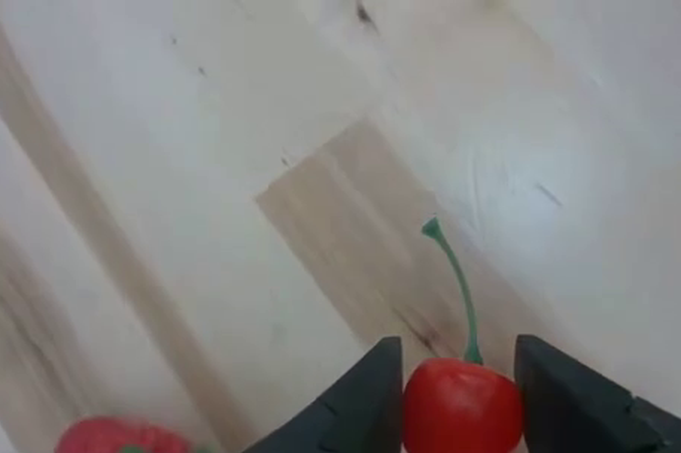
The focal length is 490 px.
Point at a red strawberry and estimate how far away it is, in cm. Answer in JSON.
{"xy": [99, 437], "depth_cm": 10.9}
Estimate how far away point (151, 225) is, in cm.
13.2
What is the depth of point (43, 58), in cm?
14.1
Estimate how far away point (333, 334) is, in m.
0.12
